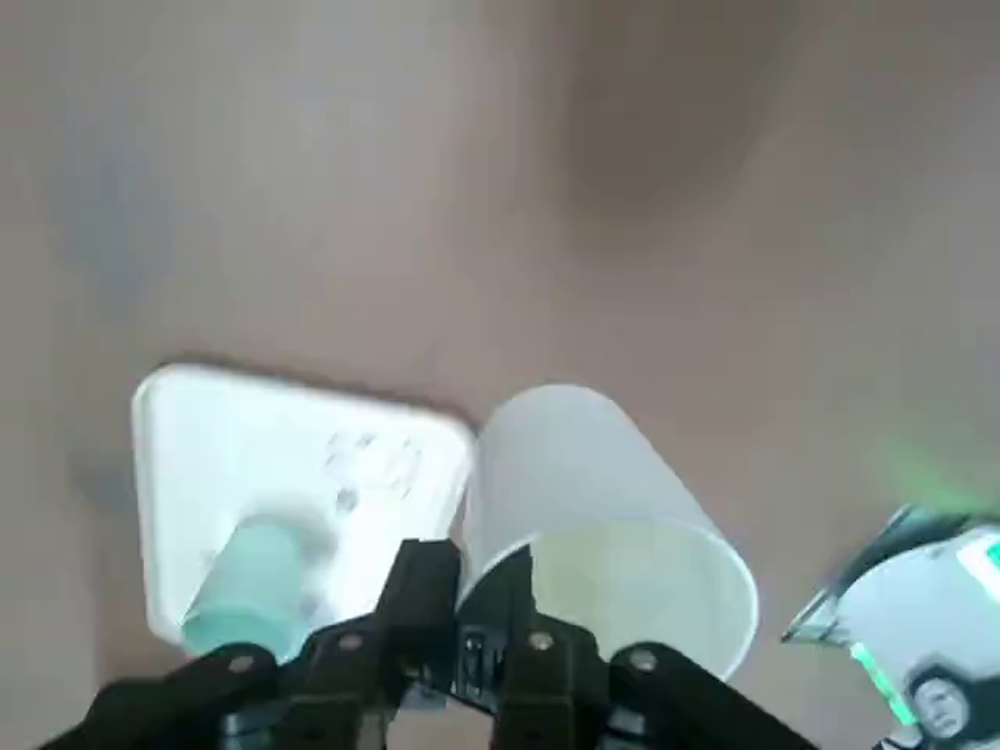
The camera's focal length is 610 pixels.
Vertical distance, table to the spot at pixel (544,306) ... 0.0 centimeters
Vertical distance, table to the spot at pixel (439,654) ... 25.9 centimeters
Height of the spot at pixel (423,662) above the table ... 26.0 centimeters
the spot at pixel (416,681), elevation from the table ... 26.1 centimeters
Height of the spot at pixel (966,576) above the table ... 4.5 centimeters
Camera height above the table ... 32.0 centimeters
